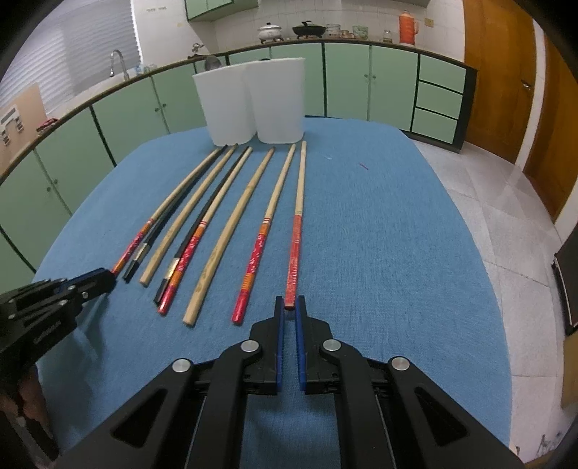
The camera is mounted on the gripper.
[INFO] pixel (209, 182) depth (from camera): 24 cm
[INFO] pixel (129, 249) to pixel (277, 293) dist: 16 cm
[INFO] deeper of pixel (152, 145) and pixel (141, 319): pixel (152, 145)
